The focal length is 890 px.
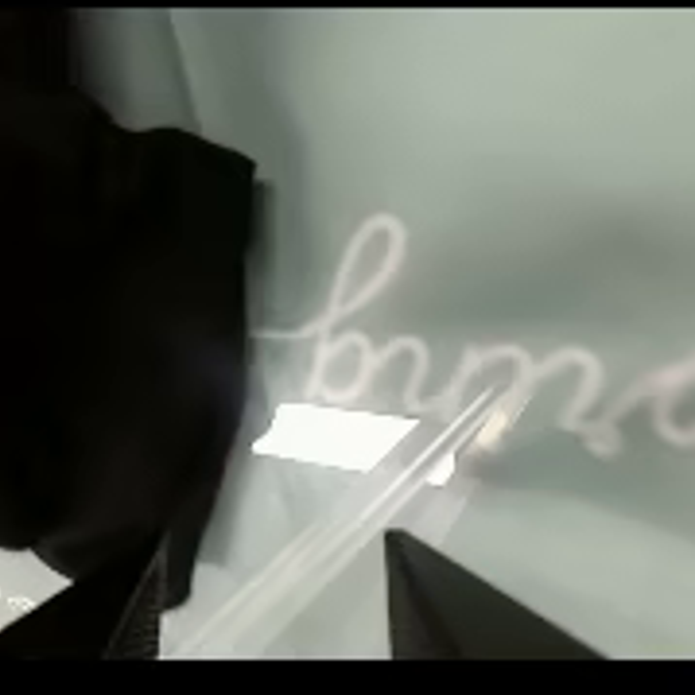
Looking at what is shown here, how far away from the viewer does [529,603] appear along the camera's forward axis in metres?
0.181

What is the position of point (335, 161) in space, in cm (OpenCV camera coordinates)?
(-0.2, -3.3, 15.8)

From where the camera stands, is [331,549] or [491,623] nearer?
[491,623]

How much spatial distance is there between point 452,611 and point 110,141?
0.375 feet

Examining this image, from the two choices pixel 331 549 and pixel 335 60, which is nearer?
pixel 335 60

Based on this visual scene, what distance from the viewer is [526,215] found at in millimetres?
143

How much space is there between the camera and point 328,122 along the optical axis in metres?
0.156

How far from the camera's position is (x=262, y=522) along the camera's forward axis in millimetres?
219

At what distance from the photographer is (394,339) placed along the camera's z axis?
0.169 meters

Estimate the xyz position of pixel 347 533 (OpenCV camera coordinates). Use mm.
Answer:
(0, 43, 203)

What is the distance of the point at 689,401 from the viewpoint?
14.2 cm

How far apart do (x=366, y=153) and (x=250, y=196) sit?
2.7cm

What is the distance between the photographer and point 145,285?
0.619ft

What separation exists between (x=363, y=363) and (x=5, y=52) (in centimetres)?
9.6

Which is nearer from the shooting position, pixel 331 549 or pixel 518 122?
pixel 518 122

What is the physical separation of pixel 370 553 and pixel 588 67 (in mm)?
116

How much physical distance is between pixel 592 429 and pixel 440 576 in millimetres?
39

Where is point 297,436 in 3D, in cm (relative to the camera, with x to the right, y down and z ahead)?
(-1.1, 2.0, 19.7)

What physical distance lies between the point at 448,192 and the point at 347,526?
8.6 cm

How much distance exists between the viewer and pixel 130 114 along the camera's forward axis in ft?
0.591

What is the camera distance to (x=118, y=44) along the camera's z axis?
0.174 meters
